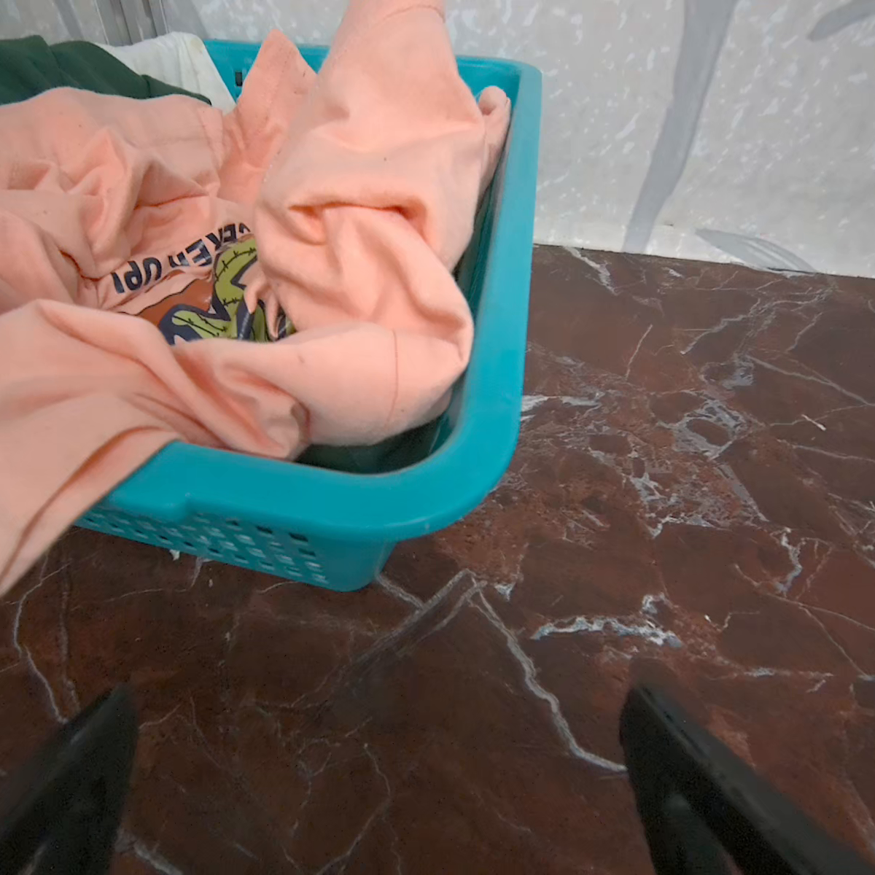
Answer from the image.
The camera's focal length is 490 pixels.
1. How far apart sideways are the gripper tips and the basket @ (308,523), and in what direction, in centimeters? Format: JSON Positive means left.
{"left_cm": 1.3}
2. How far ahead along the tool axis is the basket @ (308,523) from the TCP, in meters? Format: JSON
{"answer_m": 0.016}
